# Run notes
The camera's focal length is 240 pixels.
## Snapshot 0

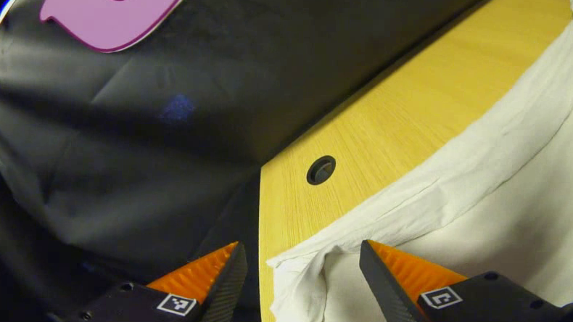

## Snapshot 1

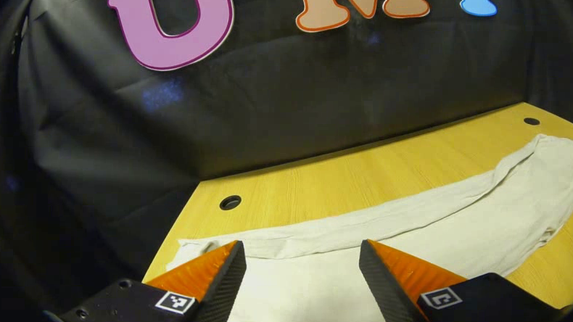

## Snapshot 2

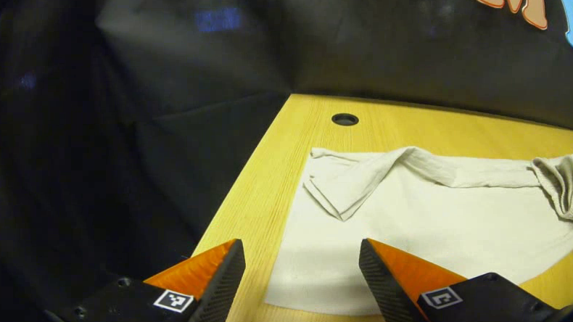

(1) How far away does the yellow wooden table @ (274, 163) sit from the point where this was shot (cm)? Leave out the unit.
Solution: 33.3
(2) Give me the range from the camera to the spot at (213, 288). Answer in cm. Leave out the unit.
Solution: 9.1
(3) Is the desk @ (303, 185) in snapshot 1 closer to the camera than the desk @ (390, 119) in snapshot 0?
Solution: no
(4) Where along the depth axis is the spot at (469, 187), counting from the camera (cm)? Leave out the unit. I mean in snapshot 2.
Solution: 24.4
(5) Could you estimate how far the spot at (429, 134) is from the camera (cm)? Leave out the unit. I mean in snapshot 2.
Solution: 39.1
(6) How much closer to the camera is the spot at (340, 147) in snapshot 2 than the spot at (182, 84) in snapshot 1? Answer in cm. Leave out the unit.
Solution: 6.7
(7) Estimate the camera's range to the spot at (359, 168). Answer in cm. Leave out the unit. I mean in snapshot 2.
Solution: 28.6
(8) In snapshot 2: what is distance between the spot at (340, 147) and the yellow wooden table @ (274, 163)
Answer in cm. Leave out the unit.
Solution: 11.3
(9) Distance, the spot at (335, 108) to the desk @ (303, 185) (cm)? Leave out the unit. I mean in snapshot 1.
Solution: 20.5
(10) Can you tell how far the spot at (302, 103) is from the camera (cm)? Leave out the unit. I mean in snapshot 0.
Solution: 38.7
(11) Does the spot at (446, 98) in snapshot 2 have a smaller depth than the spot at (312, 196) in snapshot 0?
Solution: no
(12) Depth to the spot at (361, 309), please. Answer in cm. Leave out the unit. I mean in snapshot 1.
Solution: 19.5
